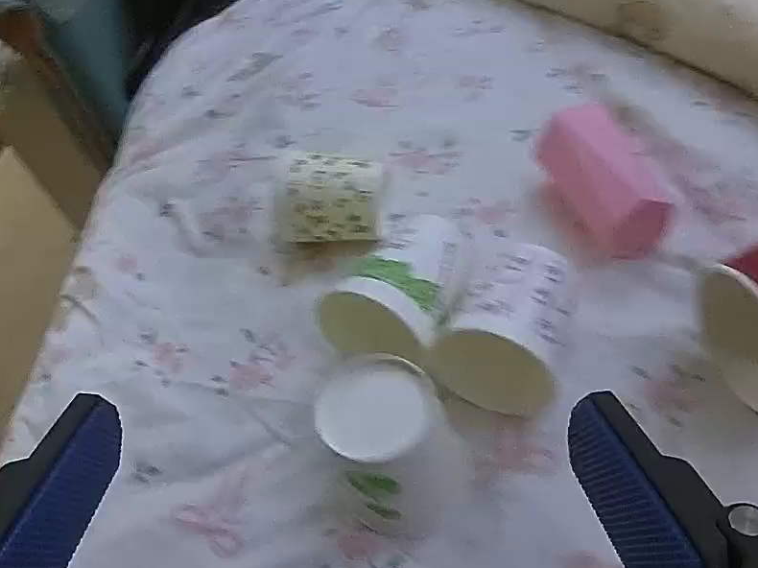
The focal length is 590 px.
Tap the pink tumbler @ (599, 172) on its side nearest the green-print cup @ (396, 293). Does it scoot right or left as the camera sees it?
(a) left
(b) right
(b) right
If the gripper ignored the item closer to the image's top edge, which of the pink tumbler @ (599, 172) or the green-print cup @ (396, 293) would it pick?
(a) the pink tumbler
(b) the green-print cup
(b) the green-print cup
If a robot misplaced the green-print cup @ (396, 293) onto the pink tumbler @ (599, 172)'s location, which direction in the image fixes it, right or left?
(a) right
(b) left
(b) left
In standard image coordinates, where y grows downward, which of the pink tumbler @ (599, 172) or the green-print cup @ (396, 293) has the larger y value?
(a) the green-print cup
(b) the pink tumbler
(a) the green-print cup
